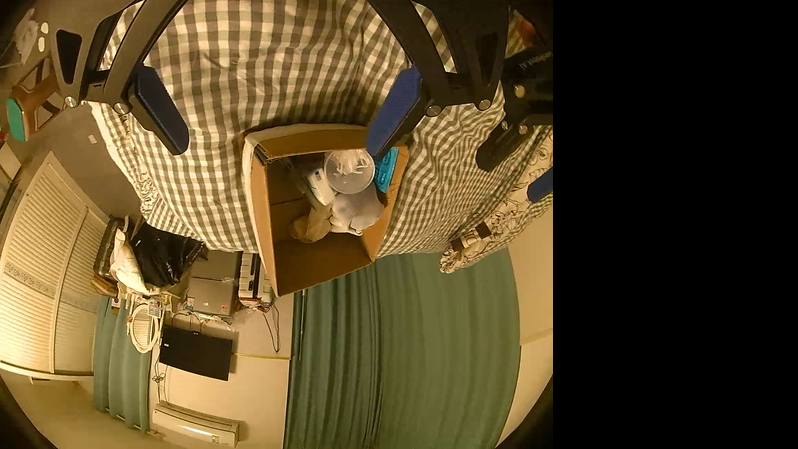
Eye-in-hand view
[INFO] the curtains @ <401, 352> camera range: 131.8 cm.
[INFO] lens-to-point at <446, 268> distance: 44.6 cm.
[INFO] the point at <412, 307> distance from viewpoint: 133.5 cm.
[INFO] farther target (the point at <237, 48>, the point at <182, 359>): The point at <182, 359>.
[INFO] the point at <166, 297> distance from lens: 168.6 cm.
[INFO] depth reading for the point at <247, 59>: 15.9 cm.
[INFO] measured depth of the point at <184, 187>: 27.9 cm.
